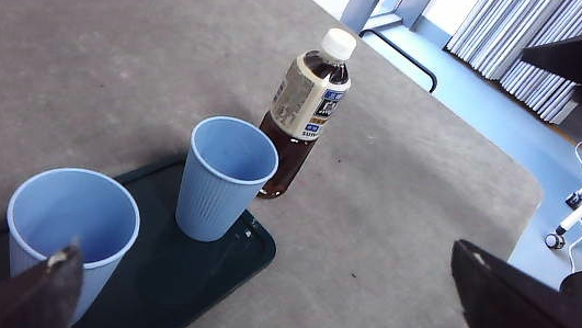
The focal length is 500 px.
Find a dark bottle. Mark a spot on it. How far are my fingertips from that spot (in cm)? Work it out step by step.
Where the fingertips would meet: pixel (273, 257), depth ≈ 12.3 cm
Dark bottle: pixel (305, 109), depth ≈ 51.2 cm
Ahead = object depth − fingertip depth = 51.2 − 12.3 = 38.9 cm
Right of the fingertips ≈ 3.6 cm
Down from the fingertips ≈ -6.0 cm
Total distance = √(ahead² + right² + down²) = √(38.9² + 3.6² + (-6.0)²) = 39.5 cm
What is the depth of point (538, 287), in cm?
9.4
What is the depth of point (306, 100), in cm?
50.6
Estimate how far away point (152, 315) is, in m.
0.423
